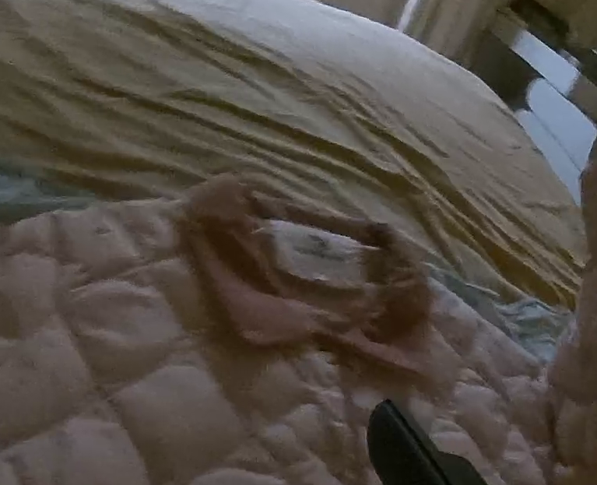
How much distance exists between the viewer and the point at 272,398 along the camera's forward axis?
309mm

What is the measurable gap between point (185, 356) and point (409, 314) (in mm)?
209

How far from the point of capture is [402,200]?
0.620 metres

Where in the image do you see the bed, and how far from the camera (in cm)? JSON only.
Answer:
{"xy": [247, 89], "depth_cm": 67.7}

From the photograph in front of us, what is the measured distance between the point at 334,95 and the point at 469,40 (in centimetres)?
218.1

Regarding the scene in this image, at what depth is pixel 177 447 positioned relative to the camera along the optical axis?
0.833 ft

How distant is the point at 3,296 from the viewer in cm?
26.2

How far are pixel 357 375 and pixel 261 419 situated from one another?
0.096 m

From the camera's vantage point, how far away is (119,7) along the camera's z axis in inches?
30.17

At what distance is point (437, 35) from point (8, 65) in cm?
244.9

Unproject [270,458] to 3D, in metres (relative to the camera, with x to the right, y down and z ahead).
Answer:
(-0.012, 0.133, 0.277)

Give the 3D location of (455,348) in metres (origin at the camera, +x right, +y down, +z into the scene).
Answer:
(0.151, 0.094, 0.427)

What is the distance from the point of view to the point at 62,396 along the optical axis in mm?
239

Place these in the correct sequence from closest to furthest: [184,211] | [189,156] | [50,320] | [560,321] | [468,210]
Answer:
1. [50,320]
2. [184,211]
3. [189,156]
4. [560,321]
5. [468,210]

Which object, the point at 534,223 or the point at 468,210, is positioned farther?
the point at 534,223

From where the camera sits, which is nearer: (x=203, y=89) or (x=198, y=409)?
(x=198, y=409)

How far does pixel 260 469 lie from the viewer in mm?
268

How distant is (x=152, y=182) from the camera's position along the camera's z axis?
446 mm
